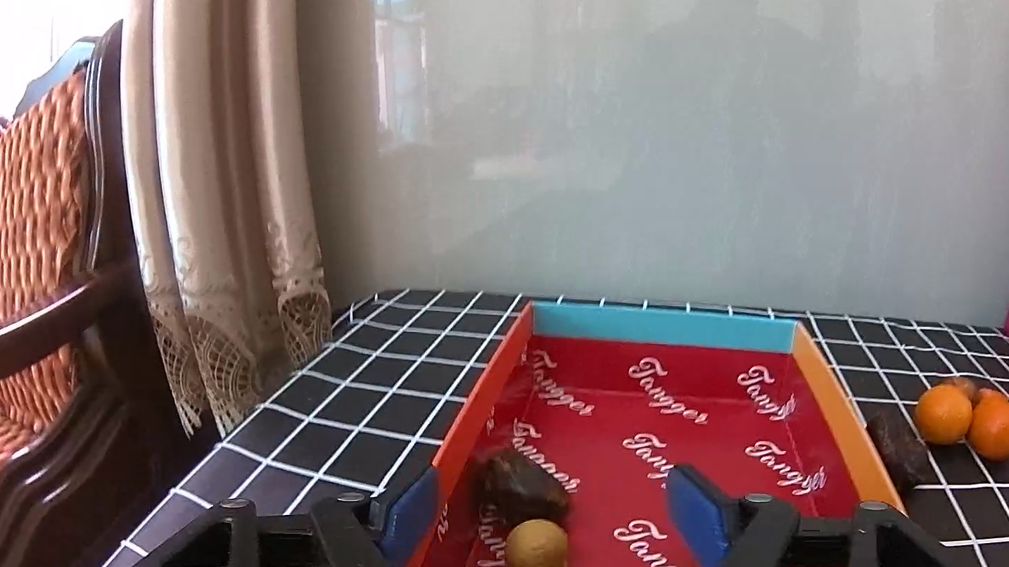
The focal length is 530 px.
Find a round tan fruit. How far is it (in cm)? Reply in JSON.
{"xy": [537, 557], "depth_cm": 18.0}
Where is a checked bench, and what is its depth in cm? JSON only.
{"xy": [386, 380], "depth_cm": 35.1}
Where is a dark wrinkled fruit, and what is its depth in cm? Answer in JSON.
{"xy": [523, 487], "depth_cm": 20.6}
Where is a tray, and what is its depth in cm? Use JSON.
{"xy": [664, 328], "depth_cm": 31.2}
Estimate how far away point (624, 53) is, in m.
0.43
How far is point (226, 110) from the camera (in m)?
0.41
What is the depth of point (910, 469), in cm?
22.2
